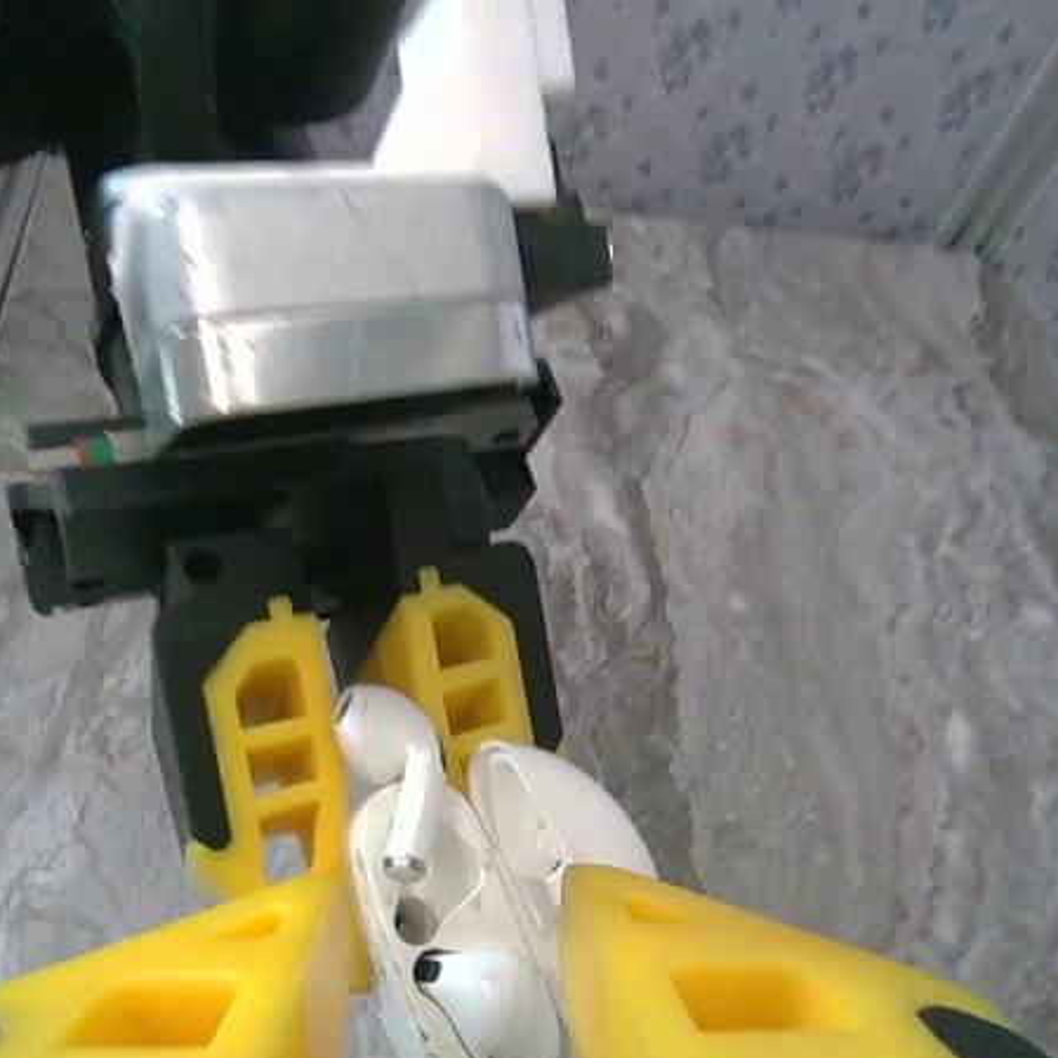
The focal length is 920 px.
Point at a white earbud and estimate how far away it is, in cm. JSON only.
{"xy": [387, 741], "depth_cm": 14.1}
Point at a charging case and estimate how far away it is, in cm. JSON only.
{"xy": [540, 818], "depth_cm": 13.2}
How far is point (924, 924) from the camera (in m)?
0.35
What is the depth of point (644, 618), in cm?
43.0
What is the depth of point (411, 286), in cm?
9.6
